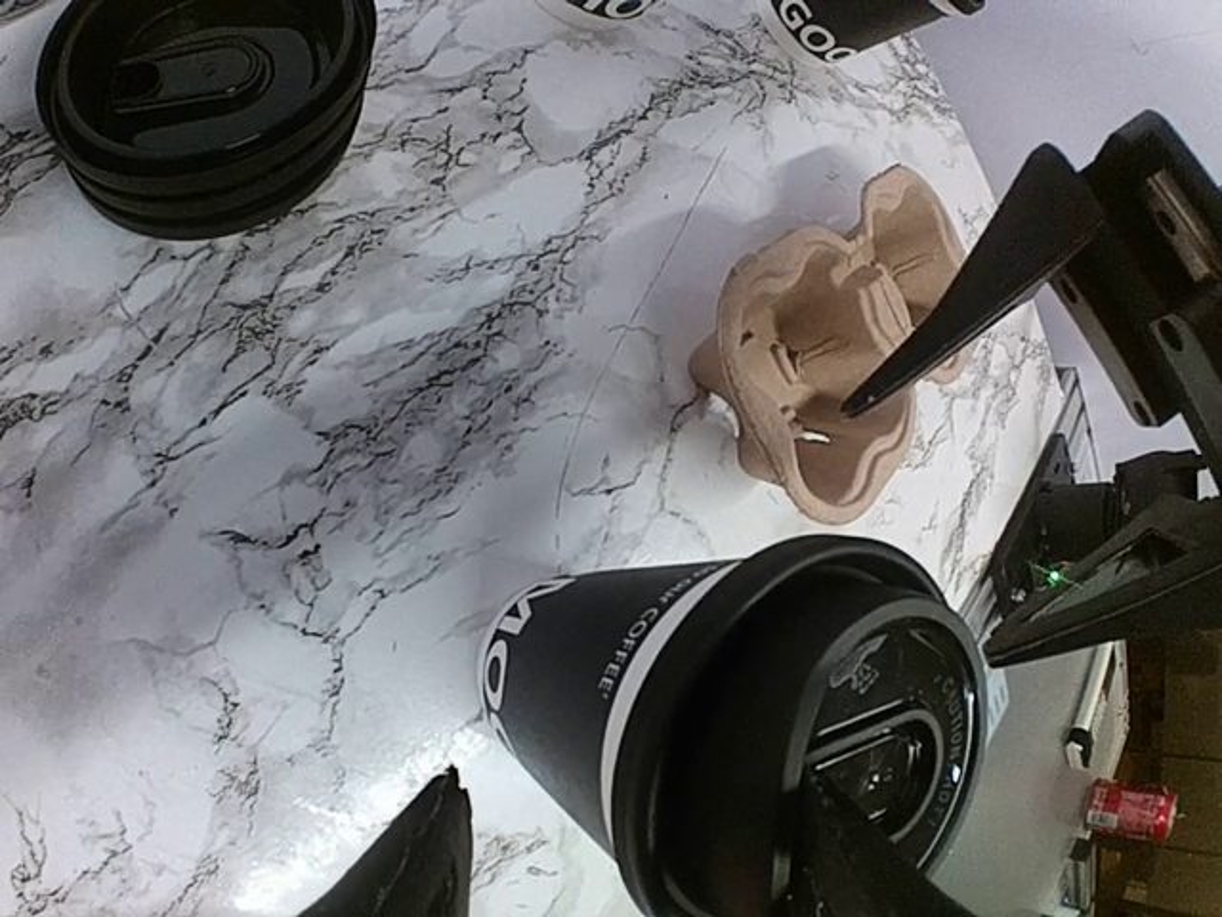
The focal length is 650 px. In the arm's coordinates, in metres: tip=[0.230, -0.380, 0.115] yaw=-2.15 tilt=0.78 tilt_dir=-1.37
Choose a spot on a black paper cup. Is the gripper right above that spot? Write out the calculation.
Black paper cup: at (669, 698)
Going straight down, the gripper lands at: (629, 807)
Gap right in the picture ≈ 0.005 m
Gap up in the picture ≈ 0.019 m
Picture right, in the arm's axes = (cos(yaw), sin(yaw)) = (cos(-2.15), sin(-2.15)) = (-0.547, -0.837)
Picture up, in the arm's axes = (-sin(yaw), cos(yaw)) = (0.837, -0.547)
Move = gap right · picture right + gap up · picture up = 0.005 · (-0.547, -0.837) + 0.019 · (0.837, -0.547) = (0.013, -0.015) m
Goal = tip + move = (0.230, -0.380) + (0.013, -0.015) = (0.243, -0.395) m
Distance to move = √(0.013² + (-0.015)²) = 0.01985 m
Lined up (within 0.02 m)? 0.01985 < 0.02, so yes
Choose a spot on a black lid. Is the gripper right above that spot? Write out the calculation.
Black lid: at (197, 115)
Going straight down, the gripper lands at: (629, 807)
Gap right in the picture ≈ -0.080 m
Gap up in the picture ≈ 0.150 m
Picture right, in the arm's axes = (cos(yaw), sin(yaw)) = (cos(-2.15), sin(-2.15)) = (-0.547, -0.837)
Picture up, in the arm's axes = (-sin(yaw), cos(yaw)) = (0.837, -0.547)
Move = gap right · picture right + gap up · picture up = -0.080 · (-0.547, -0.837) + 0.150 · (0.837, -0.547) = (0.169, -0.015) m
Goal = tip + move = (0.230, -0.380) + (0.169, -0.015) = (0.399, -0.395) m
Distance to move = √(0.169² + (-0.015)²) = 0.170 m
Lined up (within 0.02 m)? 0.170 ≥ 0.02, so no
